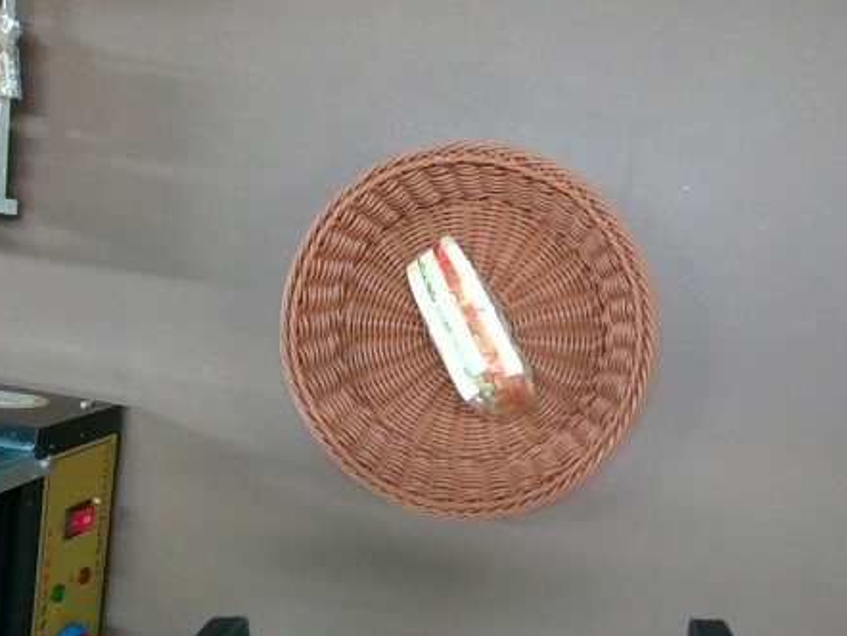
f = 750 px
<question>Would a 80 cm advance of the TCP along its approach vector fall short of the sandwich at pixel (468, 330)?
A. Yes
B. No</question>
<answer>B</answer>
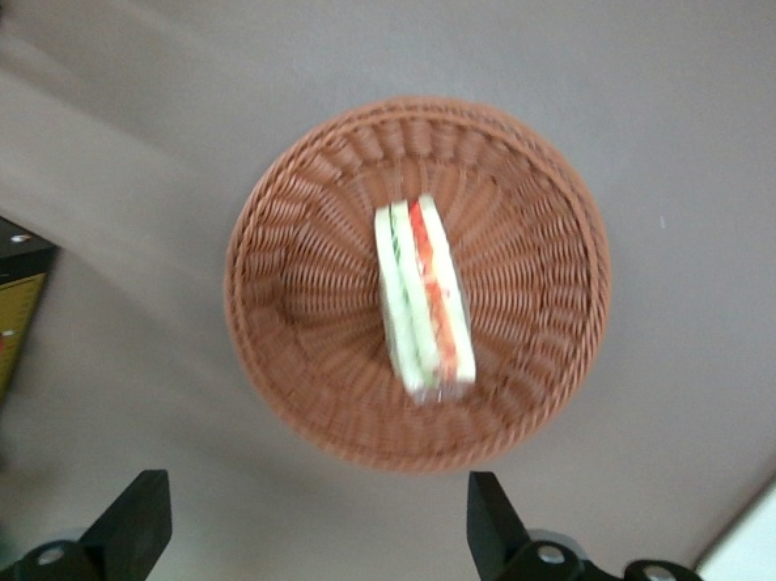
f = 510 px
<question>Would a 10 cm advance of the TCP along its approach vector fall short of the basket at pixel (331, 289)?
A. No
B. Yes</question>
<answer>B</answer>
